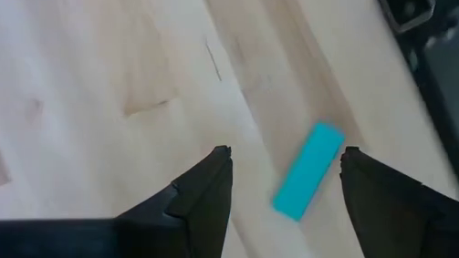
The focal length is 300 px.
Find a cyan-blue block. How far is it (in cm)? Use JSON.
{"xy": [318, 153], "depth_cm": 23.6}
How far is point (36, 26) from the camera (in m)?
0.217
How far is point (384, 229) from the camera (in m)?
0.075
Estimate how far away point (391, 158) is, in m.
0.248
